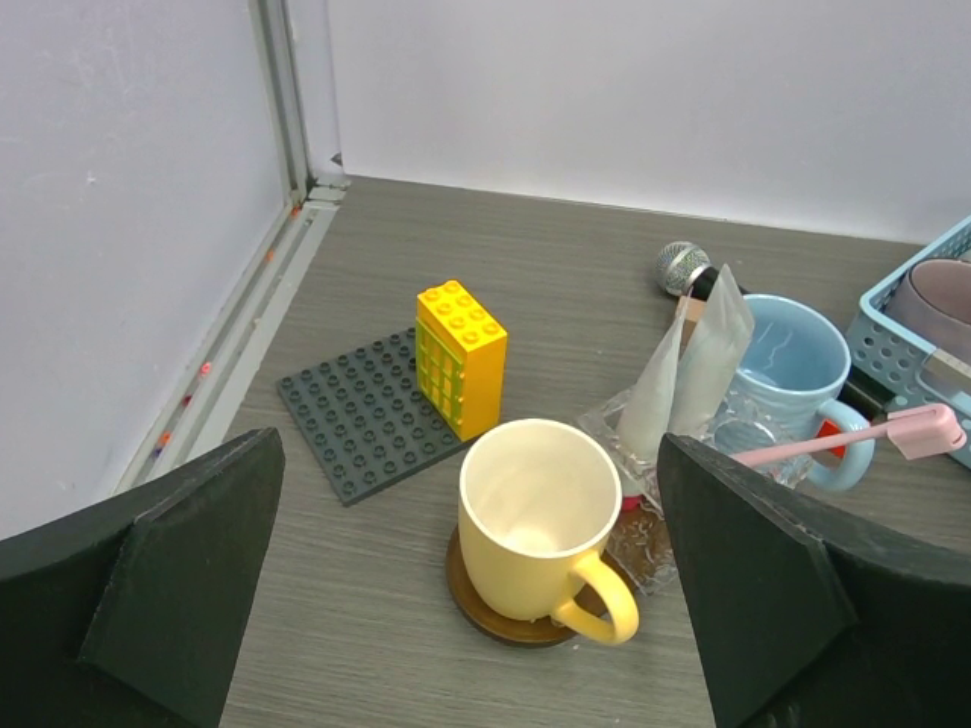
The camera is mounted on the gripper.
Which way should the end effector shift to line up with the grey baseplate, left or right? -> left
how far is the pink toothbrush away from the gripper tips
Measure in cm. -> roughly 26.3 cm
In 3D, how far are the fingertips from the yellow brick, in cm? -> roughly 28.3 cm
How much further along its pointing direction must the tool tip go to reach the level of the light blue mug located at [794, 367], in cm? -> roughly 21.9 cm
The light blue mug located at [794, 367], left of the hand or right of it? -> right
